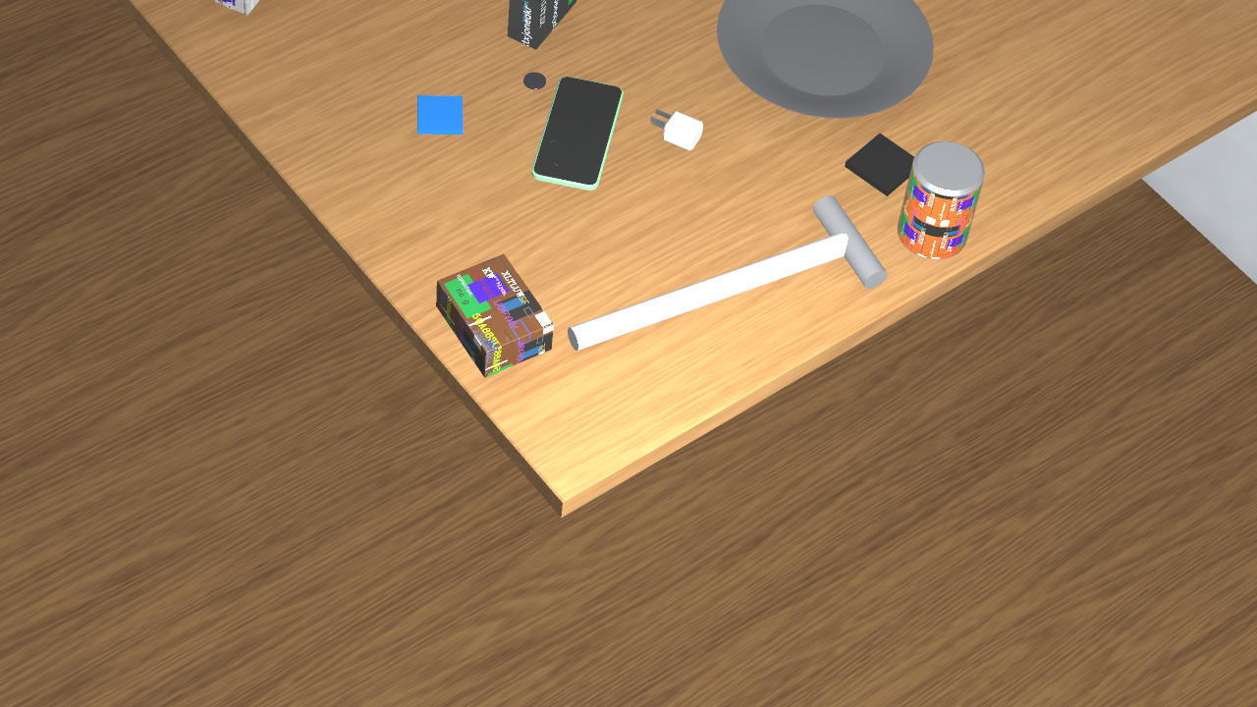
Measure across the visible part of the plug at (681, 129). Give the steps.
Real span ≈ 5.7 cm
Opposite edges: (651, 117), (699, 137)
Span in the image = sqrt((699 - 651)^2 + (137 - 117)^2) = 52 px
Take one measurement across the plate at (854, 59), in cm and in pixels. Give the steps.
Real span ≈ 22.9 cm
Opposite edges: (725, 59), (932, 59)
Span in the image = 932 - 725 = 207 px
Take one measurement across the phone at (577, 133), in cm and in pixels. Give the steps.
Real span ≈ 7.2 cm
Opposite edges: (545, 124), (609, 142)
Span in the image = sqrt((609 - 545)^2 + (142 - 124)^2) = 66 px
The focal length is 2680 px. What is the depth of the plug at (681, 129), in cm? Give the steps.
Depth = focal length * real span / span in the image = 2680 * 5.7 / 52 = 293.8 cm
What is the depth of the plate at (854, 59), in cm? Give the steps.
Depth = focal length * real span / span in the image = 2680 * 22.9 / 207 = 296.5 cm
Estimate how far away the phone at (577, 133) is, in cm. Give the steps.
Depth = focal length * real span / span in the image = 2680 * 7.2 / 66 = 292.4 cm
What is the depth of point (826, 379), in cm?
383.9
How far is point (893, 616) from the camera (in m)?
3.606
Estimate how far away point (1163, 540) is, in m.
3.714
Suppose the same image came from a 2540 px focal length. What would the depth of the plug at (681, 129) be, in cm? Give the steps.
Depth = focal length * real span / span in the image = 2540 * 5.7 / 52 = 278.4 cm
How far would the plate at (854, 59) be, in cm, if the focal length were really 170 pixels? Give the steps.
Depth = focal length * real span / span in the image = 170 * 22.9 / 207 = 18.8 cm
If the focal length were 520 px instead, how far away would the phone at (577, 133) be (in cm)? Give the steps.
Depth = focal length * real span / span in the image = 520 * 7.2 / 66 = 56.7 cm
